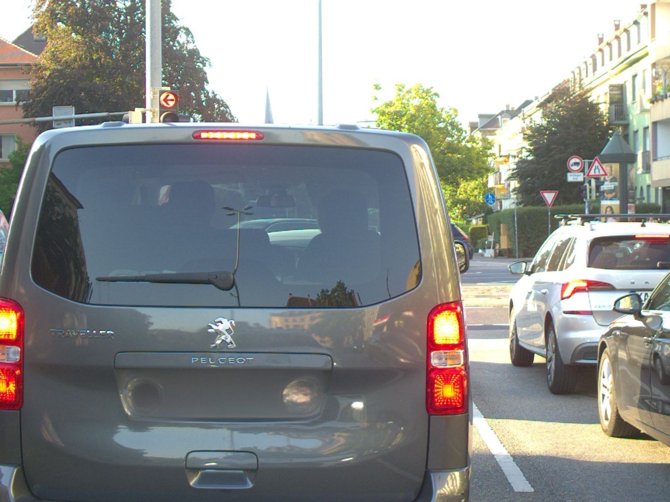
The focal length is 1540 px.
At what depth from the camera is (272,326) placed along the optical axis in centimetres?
549

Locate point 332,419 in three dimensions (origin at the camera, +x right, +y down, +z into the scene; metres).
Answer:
(-0.01, 0.60, 5.50)

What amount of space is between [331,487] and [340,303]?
0.65 meters

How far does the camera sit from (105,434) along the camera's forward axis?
551cm

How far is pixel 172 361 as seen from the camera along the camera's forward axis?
18.0 ft

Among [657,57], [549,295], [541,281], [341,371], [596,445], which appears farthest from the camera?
[657,57]

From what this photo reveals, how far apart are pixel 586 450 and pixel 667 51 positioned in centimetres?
6478

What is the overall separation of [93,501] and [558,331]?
897 centimetres

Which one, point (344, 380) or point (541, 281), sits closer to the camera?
point (344, 380)

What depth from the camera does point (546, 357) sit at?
53.2ft

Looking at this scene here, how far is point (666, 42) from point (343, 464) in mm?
69942

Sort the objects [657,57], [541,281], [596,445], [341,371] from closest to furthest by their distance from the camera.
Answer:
[341,371] → [596,445] → [541,281] → [657,57]

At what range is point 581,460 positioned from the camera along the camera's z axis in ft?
32.7

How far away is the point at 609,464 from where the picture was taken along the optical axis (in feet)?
32.6

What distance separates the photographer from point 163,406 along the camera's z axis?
18.3 ft

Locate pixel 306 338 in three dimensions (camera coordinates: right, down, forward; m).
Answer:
(-0.10, 0.31, 5.50)

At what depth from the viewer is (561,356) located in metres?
14.0

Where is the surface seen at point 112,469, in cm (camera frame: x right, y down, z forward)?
(-79, 78, 550)

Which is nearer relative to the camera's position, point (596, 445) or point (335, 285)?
point (335, 285)

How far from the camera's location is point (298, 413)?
5.53 m

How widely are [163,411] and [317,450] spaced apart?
57cm

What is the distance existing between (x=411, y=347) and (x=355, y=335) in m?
0.21

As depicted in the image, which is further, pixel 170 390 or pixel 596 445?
pixel 596 445
